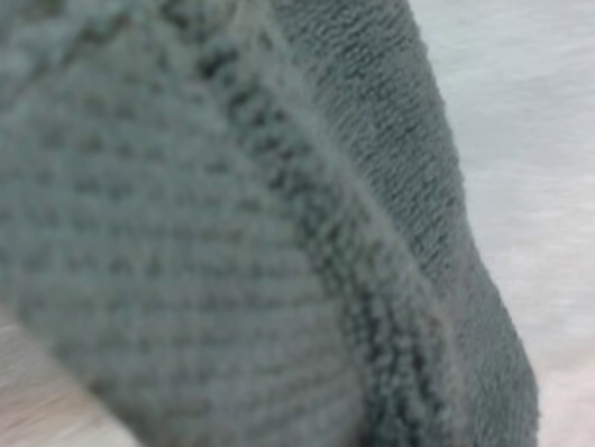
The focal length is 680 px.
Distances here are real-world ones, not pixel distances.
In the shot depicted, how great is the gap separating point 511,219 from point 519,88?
0.04 meters

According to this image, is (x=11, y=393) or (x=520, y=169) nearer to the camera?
(x=11, y=393)

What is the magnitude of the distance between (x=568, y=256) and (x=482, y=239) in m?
0.05

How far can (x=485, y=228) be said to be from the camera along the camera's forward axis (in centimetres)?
23.8

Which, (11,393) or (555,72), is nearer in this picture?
(11,393)

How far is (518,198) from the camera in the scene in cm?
24.2

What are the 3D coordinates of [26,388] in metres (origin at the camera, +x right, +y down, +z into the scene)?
(-0.069, 0.042, 0.175)

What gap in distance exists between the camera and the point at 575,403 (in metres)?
0.28

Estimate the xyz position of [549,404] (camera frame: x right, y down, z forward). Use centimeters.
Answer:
(10.2, 7.4, 27.5)

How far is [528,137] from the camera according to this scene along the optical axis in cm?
23.8

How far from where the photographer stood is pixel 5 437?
0.572ft

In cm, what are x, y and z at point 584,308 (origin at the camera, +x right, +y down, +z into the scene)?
(11.5, 3.4, 27.2)

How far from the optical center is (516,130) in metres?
0.23

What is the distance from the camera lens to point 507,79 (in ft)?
0.75

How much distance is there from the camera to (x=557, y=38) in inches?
9.23

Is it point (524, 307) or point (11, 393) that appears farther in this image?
point (524, 307)

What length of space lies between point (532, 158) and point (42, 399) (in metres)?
0.17

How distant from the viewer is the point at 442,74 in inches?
8.49
